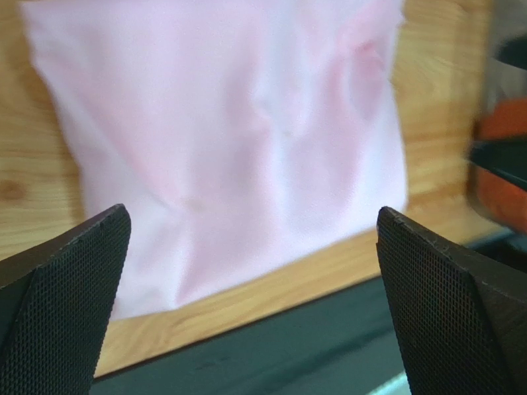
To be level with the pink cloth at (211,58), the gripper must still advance 11.6 cm.
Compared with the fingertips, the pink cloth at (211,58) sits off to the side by 2.4 cm left.
